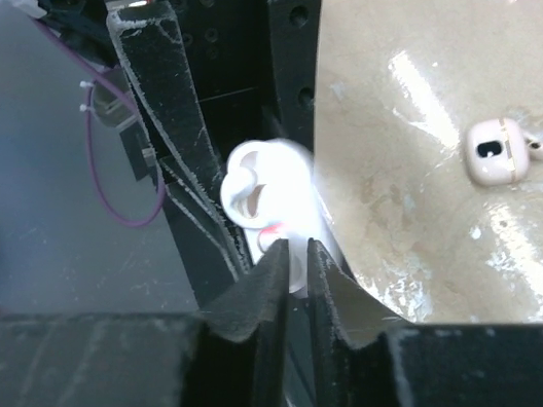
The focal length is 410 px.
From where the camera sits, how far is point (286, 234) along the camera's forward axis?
154mm

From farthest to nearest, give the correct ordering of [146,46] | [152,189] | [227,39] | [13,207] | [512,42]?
1. [13,207]
2. [152,189]
3. [512,42]
4. [227,39]
5. [146,46]

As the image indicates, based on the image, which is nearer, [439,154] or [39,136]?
[439,154]

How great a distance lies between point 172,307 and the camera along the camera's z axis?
1.362 ft

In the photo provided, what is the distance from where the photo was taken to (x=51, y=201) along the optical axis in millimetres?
503

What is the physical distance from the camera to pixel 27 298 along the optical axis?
494 millimetres

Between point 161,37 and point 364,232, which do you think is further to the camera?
point 364,232

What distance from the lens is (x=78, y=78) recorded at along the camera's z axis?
1.699 feet

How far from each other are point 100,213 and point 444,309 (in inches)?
14.73

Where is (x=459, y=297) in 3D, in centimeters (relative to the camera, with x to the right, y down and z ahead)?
(15.3, 7.7, 31.9)

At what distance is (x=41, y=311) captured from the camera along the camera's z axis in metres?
0.482

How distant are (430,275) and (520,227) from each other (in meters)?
0.081

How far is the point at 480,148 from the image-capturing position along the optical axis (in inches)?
12.15

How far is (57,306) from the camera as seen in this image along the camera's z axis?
47.4cm

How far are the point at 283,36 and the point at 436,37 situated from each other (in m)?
0.271

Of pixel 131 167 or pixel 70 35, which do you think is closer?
pixel 70 35

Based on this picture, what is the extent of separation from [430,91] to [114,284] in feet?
1.232

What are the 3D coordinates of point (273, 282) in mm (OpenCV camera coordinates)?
(1, 20, 104)

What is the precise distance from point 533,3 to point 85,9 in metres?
0.353

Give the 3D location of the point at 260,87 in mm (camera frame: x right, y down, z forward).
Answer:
(-5, -51, 179)

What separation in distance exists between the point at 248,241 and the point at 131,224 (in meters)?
0.320

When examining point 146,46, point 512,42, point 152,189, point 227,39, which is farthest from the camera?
point 152,189

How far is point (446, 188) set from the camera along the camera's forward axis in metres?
0.335
